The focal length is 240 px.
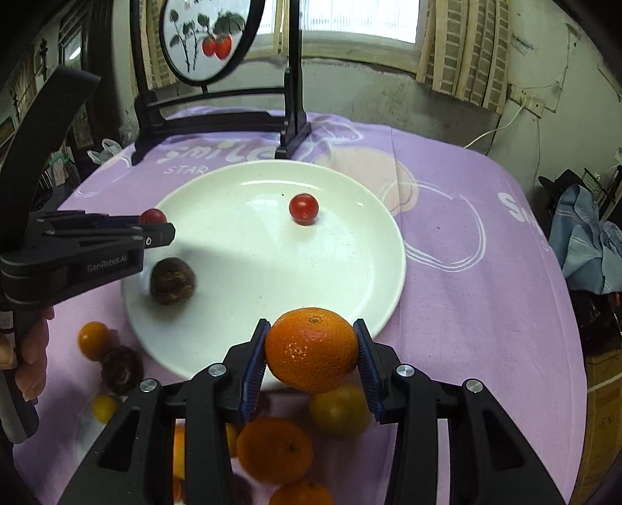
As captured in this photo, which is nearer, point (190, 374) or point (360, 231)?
point (190, 374)

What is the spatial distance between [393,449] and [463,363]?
89mm

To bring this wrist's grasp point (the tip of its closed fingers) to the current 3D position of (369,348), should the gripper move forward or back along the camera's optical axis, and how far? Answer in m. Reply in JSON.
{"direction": "back", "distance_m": 0.041}

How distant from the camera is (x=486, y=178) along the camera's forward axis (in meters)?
0.321

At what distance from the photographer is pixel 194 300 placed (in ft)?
0.610

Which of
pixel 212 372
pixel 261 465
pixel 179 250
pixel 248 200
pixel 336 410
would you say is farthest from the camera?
pixel 248 200

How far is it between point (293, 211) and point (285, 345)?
16.7 centimetres

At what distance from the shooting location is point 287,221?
0.813 ft

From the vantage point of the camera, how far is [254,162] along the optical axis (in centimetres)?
27.3

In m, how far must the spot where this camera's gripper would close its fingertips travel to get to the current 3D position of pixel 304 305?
0.059

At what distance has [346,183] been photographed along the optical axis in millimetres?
255

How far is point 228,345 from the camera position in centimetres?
16.5

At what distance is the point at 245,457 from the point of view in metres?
0.095

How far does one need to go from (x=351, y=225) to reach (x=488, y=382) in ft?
0.654

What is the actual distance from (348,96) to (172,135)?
714 mm

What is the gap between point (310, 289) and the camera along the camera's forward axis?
198 mm

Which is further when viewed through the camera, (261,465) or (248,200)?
(248,200)

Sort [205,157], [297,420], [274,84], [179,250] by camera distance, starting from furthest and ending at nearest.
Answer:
[274,84] → [205,157] → [179,250] → [297,420]

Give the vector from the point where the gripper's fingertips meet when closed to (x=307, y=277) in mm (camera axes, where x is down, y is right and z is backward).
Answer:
(-26, -5, -76)

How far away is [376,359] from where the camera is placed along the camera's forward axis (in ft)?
0.268

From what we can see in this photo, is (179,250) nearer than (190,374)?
No

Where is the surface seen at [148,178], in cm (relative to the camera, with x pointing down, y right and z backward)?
(-14.6, -27.6, -31.5)

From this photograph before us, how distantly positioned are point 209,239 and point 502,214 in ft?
1.278

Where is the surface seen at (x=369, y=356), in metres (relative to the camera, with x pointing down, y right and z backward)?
(0.035, 0.022, -0.085)

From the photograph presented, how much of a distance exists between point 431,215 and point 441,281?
9.5cm

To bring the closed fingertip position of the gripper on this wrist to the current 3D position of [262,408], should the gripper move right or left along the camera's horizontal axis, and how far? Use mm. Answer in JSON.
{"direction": "left", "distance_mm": 36}

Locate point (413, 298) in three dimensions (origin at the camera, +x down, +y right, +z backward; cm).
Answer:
(2.9, 8.7, -19.2)
